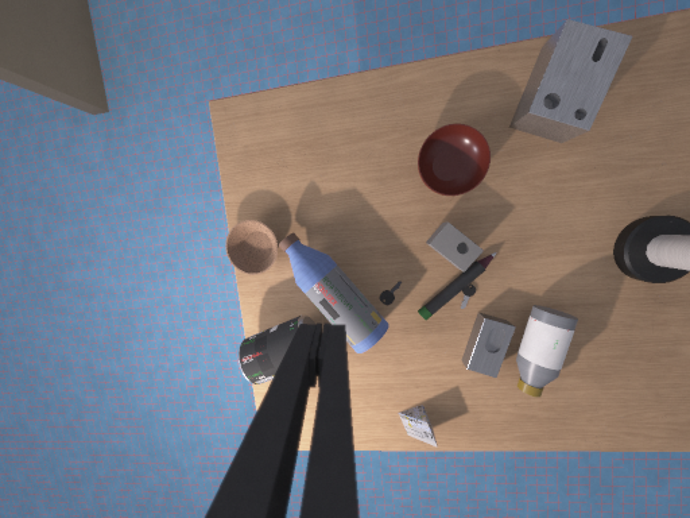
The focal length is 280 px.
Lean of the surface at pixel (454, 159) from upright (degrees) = 89
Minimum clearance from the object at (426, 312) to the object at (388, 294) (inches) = 1.5
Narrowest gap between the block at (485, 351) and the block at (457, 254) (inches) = 2.9
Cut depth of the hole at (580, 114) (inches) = 0.4
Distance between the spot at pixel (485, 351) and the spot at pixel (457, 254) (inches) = 5.8
